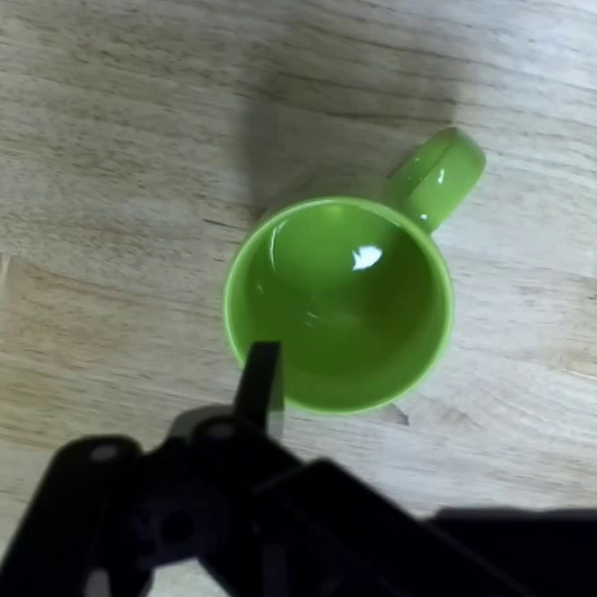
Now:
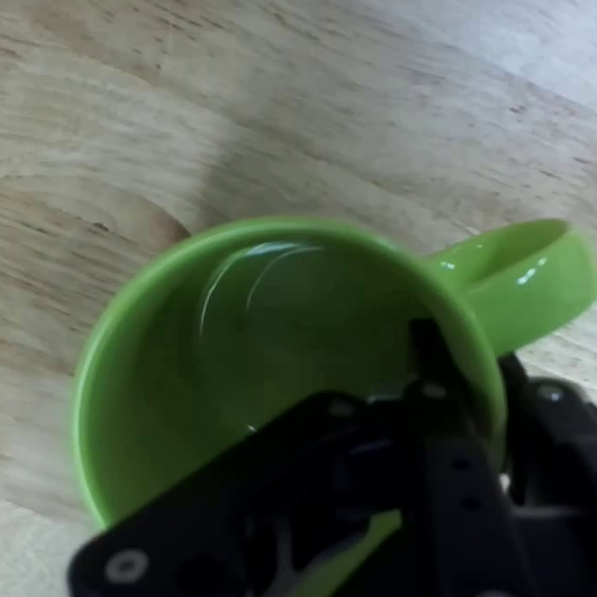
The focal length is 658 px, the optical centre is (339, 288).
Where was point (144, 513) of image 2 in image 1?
on the gripper
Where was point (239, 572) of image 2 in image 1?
on the gripper
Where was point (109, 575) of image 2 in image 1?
on the gripper
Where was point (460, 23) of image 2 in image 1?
[547, 253]
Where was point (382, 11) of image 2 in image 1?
[495, 255]
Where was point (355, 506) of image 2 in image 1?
on the gripper
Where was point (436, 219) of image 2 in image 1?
[548, 370]
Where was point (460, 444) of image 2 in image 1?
on the gripper
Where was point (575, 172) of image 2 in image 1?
out of view
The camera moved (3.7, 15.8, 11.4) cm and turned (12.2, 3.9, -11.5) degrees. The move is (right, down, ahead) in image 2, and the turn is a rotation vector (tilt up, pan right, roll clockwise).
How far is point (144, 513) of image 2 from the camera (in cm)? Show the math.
Same point in image 1: it moves with the camera, so can't triangulate
Depth by eye ≈ 9.4 cm
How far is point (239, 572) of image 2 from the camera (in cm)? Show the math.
Same point in image 1: it moves with the camera, so can't triangulate
Depth by eye ≈ 8.6 cm
